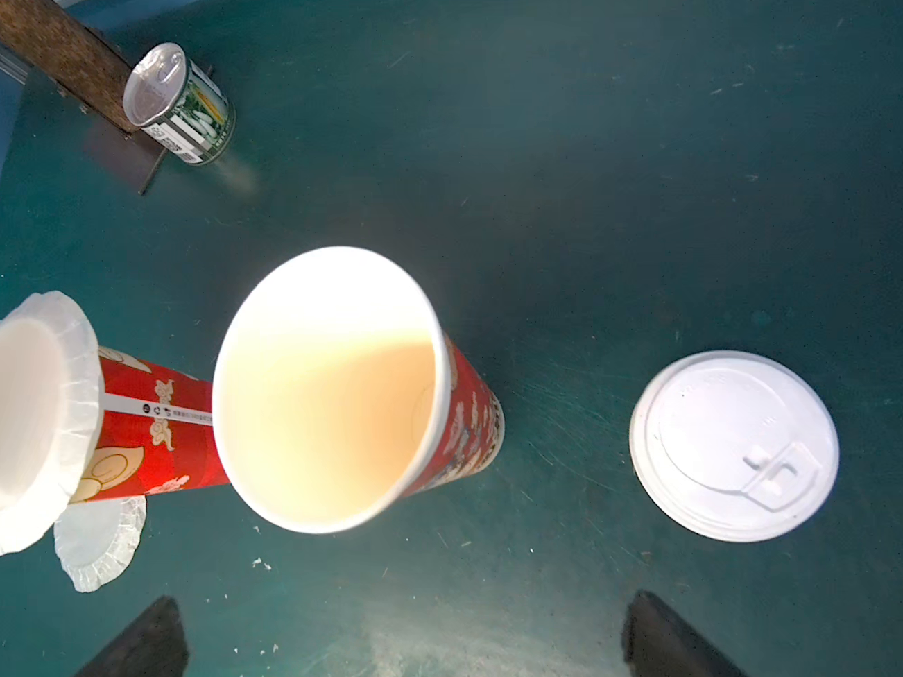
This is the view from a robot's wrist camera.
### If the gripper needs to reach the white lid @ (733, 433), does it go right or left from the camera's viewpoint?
Right

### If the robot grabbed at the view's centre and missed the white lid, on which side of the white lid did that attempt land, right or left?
Left

